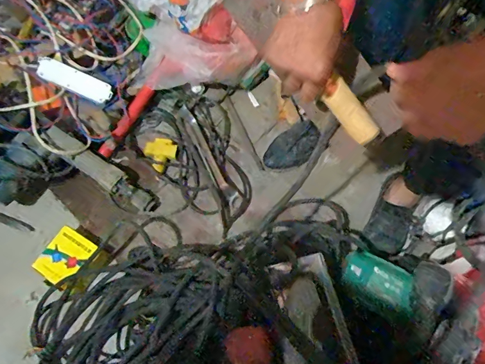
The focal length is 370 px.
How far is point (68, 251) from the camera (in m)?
0.809
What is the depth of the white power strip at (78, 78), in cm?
90.8
